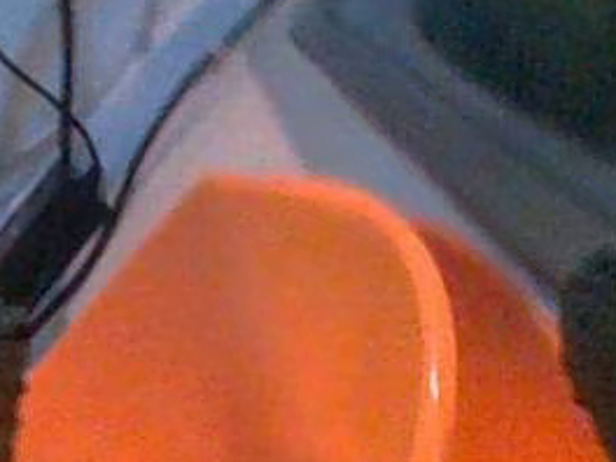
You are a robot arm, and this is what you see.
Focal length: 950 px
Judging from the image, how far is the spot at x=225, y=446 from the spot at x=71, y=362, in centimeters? 5.2 cm
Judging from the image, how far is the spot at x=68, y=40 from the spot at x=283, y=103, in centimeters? 11.4 cm
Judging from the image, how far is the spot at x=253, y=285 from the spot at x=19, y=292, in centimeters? 29.9 cm
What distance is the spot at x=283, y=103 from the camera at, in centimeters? 43.2 cm
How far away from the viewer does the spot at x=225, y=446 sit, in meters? 0.250 m
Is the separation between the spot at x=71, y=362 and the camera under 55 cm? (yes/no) yes
